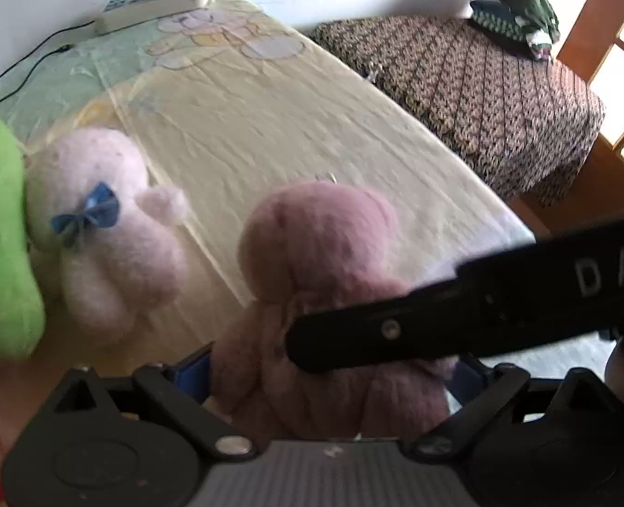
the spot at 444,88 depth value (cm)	52
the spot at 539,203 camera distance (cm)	113
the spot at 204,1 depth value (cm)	36
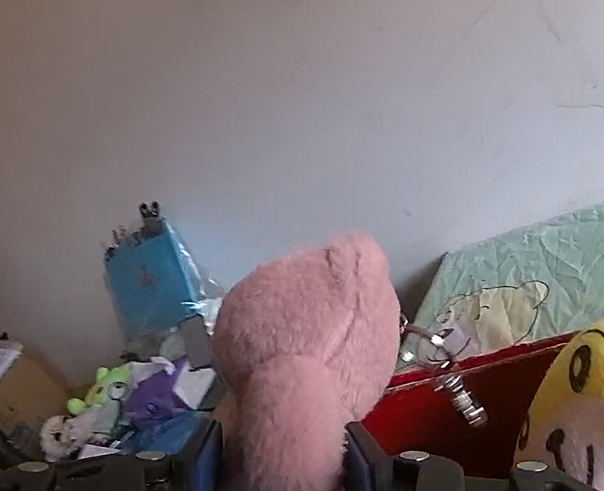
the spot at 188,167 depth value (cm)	87
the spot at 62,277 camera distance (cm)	124
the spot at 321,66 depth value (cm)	68
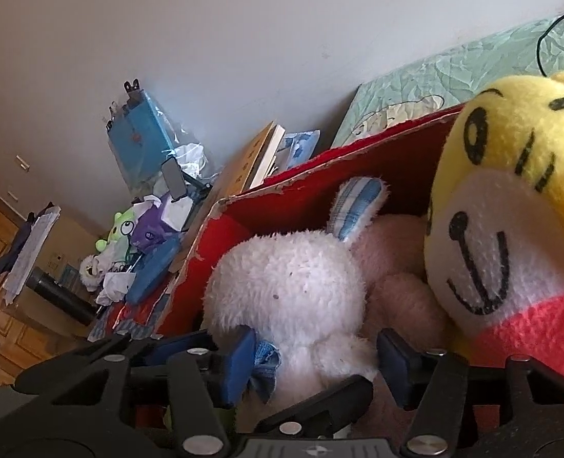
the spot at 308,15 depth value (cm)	55
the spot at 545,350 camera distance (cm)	9
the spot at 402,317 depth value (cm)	16
